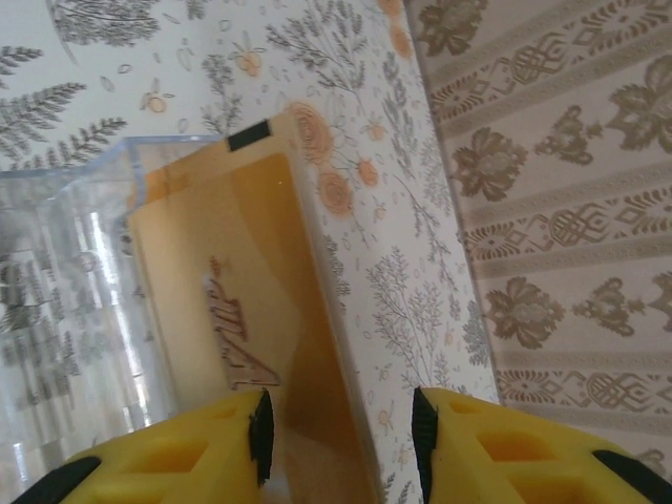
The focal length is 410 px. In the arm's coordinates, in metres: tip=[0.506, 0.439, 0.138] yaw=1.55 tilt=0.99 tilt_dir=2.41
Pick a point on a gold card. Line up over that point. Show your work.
Gold card: at (223, 246)
Going straight down, the gripper lands at: (344, 407)
Gap right in the picture ≈ -0.025 m
Gap up in the picture ≈ 0.037 m
Picture right, in the arm's axes = (cos(yaw), sin(yaw)) = (cos(1.55), sin(1.55)) = (0.021, 1.000)
Picture up, in the arm's axes = (-sin(yaw), cos(yaw)) = (-1.000, 0.021)
Move = gap right * picture right + gap up * picture up = -0.025 * (0.021, 1.000) + 0.037 * (-1.000, 0.021) = (-0.038, -0.024) m
Goal = tip + move = (0.506, 0.439) + (-0.038, -0.024) = (0.468, 0.415) m
Length of the move = sqrt((-0.038)^2 + (-0.024)^2) = 0.045 m
Already lined up (within 0.02 m)? 0.045 >= 0.02, so no
